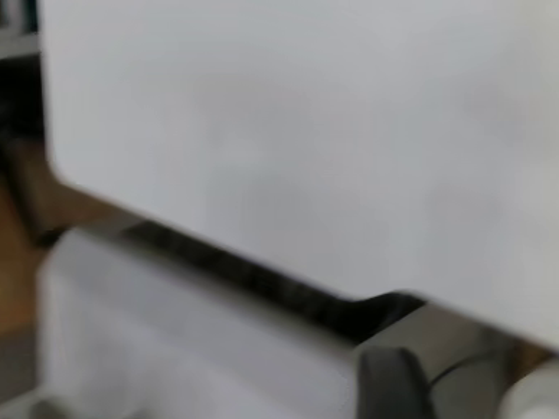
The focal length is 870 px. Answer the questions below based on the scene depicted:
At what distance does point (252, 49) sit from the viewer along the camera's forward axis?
2.170ft

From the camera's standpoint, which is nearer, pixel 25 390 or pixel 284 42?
pixel 284 42

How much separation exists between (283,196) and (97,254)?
0.719 meters

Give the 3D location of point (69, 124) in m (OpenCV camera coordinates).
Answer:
(-0.205, -0.083, 0.844)

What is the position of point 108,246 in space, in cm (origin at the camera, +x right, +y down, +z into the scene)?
(-26.0, 5.7, 132.5)

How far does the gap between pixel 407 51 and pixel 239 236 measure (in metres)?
0.229

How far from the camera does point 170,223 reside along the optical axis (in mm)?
778

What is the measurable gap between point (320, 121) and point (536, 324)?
201 millimetres

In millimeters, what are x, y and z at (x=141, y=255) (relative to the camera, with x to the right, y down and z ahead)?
(-203, 68, 1290)

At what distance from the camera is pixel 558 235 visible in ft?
1.780

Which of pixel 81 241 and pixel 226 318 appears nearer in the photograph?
pixel 226 318

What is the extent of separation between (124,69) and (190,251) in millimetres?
623

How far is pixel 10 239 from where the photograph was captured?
236.4cm

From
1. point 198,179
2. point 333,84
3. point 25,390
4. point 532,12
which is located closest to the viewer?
point 532,12

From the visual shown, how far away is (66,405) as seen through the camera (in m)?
1.509

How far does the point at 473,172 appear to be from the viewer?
568 millimetres

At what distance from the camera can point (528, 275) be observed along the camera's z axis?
56.3cm

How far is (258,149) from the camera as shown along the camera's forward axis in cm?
68.6

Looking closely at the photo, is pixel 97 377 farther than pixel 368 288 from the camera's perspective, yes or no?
Yes

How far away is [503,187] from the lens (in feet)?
1.830

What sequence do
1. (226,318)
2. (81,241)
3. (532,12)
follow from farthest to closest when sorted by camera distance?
(81,241)
(226,318)
(532,12)

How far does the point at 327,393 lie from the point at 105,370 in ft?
1.529

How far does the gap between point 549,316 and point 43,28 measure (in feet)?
1.752
